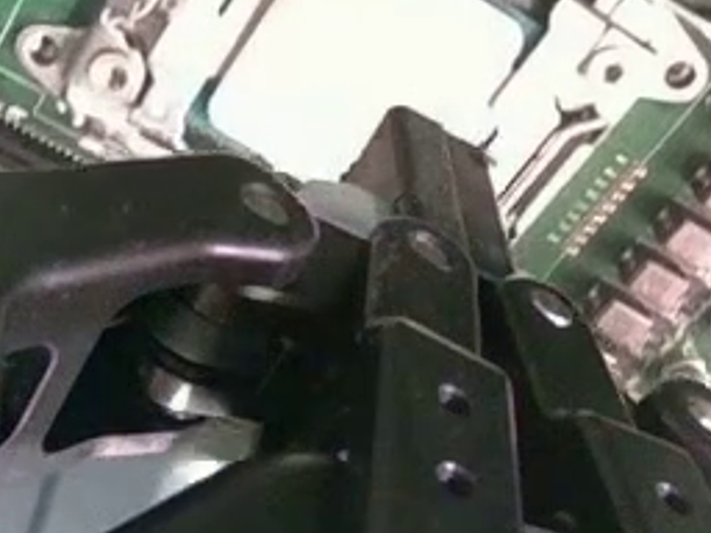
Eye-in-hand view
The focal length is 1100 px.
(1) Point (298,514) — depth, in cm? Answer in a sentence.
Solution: In this image, the depth of point (298,514) is roughly 8.3 centimetres.
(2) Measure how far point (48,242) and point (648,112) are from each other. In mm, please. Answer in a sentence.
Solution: The real-world distance between point (48,242) and point (648,112) is approximately 135 millimetres.
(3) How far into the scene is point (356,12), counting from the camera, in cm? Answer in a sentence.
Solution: Point (356,12) sits 17.9 centimetres from the camera.
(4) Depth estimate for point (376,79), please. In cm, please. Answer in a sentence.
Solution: The range from the camera to point (376,79) is 18.5 centimetres.
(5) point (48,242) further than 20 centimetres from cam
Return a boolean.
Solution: False
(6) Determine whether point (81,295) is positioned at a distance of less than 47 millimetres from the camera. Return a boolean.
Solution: False
